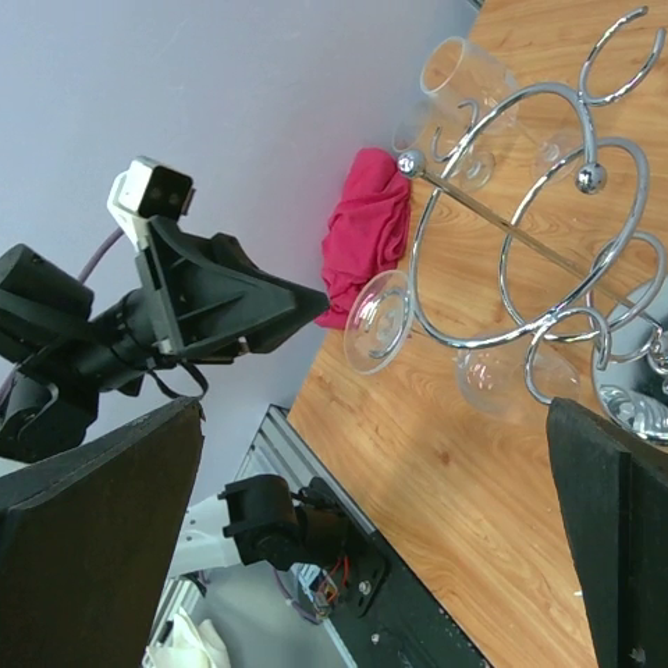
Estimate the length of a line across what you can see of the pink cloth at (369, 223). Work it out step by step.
Actual span ≈ 25.9 cm
Opposite edges: (338, 327), (391, 156)
Span in pixels = √((391 − 338)² + (327 − 156)²) = 179 px
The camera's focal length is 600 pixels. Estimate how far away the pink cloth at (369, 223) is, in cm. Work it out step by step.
Distance = focal length × actual span ÷ span in pixels = 600 × 25.9 ÷ 179 = 86.8 cm
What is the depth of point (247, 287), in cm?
39.1
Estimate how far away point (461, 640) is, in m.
0.539
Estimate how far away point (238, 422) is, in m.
0.960
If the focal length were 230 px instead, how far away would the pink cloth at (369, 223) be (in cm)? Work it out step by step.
Distance = focal length × actual span ÷ span in pixels = 230 × 25.9 ÷ 179 = 33.3 cm
